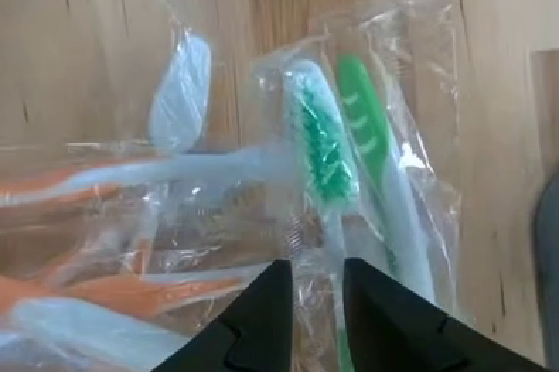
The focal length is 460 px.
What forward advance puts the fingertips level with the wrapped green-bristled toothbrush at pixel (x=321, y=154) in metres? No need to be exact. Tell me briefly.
Roughly 0.03 meters ahead of the tips.
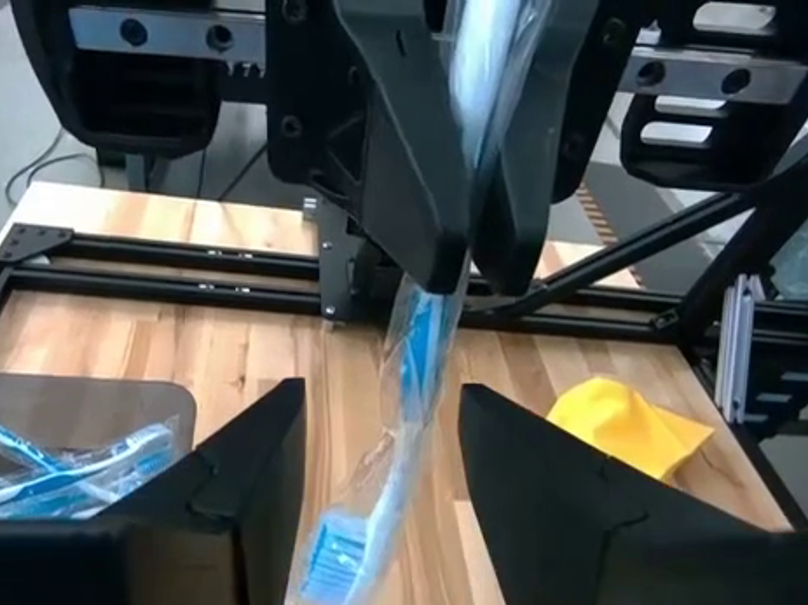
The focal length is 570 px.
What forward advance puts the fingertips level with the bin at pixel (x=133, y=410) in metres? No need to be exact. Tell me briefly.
Roughly 0.26 meters ahead of the tips.
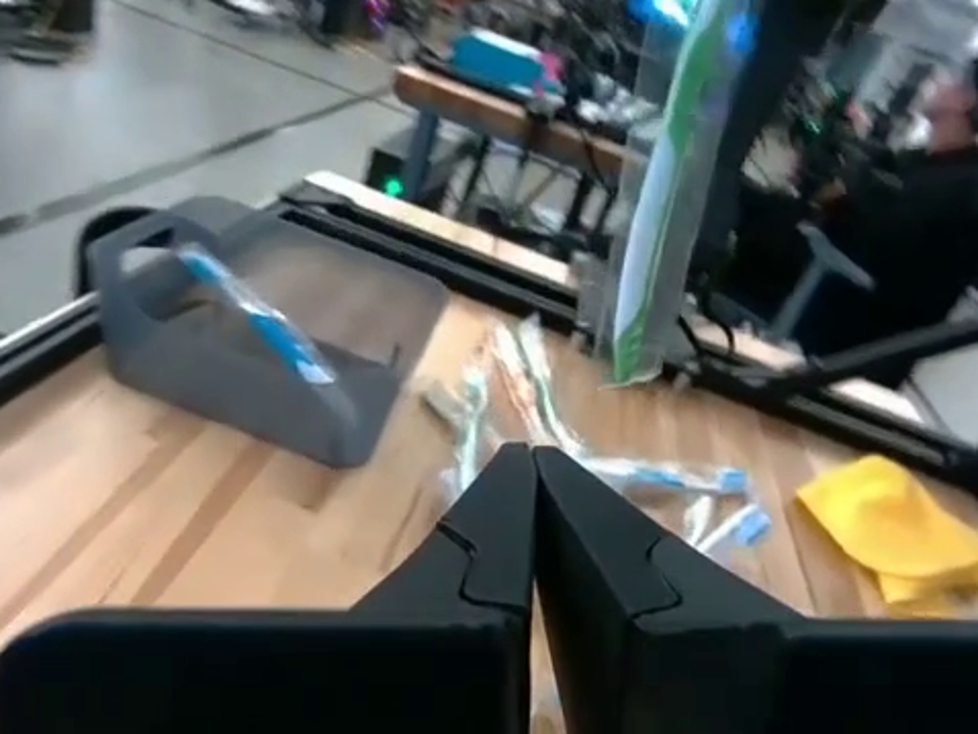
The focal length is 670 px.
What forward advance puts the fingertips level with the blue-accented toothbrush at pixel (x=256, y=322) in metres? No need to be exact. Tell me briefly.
Roughly 0.34 meters ahead of the tips.
